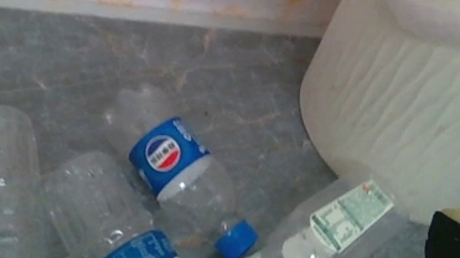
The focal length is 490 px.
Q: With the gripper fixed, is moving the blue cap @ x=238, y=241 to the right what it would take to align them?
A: No.
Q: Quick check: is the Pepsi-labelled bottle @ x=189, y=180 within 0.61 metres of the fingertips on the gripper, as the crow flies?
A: Yes.
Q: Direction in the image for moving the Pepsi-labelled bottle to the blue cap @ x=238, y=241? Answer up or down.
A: Down.
